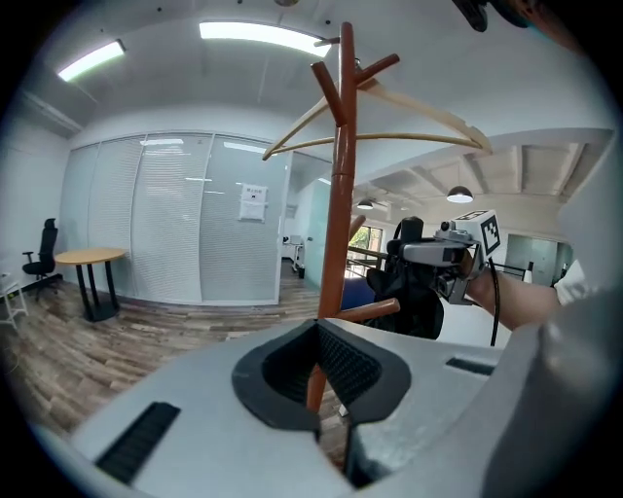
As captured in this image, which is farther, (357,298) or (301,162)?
(301,162)

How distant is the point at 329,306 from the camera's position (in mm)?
194

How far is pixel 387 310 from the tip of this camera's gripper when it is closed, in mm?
98

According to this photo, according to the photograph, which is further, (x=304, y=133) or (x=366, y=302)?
(x=304, y=133)

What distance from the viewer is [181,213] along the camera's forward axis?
1505 millimetres

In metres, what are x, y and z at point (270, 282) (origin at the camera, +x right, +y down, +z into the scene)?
(-0.642, 0.517, 2.114)

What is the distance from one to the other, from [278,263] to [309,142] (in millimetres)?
2000

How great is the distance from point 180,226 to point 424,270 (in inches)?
91.74

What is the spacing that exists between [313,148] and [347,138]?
7.801 ft

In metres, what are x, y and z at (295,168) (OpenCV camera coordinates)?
(-0.313, -1.398, 2.395)

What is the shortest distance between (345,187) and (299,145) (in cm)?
16.3

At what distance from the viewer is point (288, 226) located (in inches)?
183.07

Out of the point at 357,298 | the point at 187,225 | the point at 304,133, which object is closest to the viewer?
the point at 357,298

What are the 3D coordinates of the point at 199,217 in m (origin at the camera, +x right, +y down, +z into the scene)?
(-1.470, -0.396, 1.601)

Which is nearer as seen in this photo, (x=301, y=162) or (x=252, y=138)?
(x=252, y=138)

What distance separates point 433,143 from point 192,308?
3474 mm

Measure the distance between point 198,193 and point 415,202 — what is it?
5.576m

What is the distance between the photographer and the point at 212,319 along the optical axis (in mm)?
1492

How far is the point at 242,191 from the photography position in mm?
1774

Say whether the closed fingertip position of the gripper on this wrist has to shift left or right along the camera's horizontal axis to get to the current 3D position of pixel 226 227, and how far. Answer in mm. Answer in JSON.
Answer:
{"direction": "left", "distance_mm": 1150}

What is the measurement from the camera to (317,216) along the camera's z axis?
295.5 centimetres

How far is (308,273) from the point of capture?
3259 millimetres

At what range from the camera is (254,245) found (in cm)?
195.2

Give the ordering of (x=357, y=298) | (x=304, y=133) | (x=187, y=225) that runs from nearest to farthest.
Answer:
(x=357, y=298) → (x=187, y=225) → (x=304, y=133)

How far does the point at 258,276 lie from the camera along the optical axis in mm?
2031

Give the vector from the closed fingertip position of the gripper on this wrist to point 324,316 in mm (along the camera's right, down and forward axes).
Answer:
(8, 43, 85)

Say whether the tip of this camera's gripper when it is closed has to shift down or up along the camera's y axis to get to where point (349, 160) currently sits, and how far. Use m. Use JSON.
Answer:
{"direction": "up", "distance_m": 0.168}
